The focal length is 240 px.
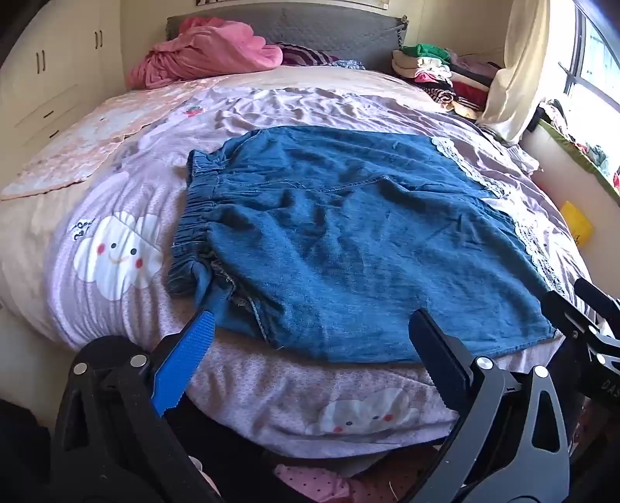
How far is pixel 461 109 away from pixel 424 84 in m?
0.332

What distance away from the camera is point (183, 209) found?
0.233 meters

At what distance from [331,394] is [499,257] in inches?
9.36

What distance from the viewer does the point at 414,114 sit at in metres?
0.570

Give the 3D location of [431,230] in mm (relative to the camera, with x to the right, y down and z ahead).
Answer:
(131, -17, 232)

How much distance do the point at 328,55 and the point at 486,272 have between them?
1.878 metres

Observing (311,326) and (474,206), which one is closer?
(311,326)

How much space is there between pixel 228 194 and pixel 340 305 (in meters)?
0.152

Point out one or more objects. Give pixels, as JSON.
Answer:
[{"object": "cream curtain", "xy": [512, 77]}, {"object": "wardrobe", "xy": [50, 77]}]

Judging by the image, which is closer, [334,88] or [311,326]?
[311,326]

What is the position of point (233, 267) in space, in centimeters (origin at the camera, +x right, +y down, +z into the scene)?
(-5.4, 1.5, 16.5)

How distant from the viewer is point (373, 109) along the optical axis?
1.899 feet

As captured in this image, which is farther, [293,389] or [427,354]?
[293,389]

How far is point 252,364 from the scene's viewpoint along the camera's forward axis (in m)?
0.164

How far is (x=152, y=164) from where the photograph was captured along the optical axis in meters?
0.294

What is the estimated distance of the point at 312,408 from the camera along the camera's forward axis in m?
0.164

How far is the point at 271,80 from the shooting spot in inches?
31.50

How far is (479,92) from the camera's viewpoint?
117.4 centimetres
